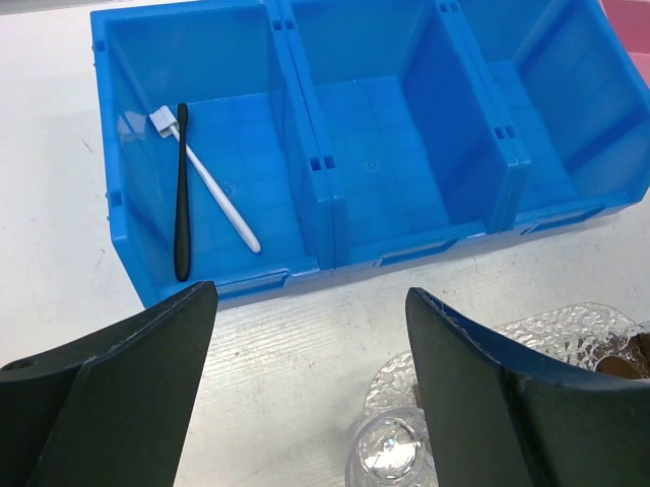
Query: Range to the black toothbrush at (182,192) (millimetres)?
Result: It's 384 millimetres away.
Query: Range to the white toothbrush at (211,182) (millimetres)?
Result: It's 387 millimetres away.
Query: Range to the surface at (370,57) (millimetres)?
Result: It's 424 millimetres away.
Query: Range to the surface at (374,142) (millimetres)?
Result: It's 430 millimetres away.
